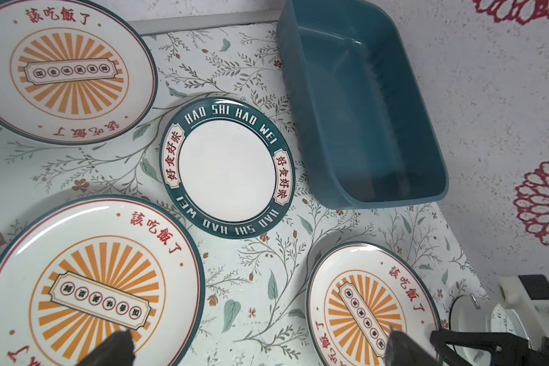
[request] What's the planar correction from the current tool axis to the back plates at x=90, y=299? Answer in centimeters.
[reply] Shift 15.4 centimeters left and 11.1 centimeters down.
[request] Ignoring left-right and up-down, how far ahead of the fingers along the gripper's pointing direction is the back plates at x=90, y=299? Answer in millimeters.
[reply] About 125 millimeters.
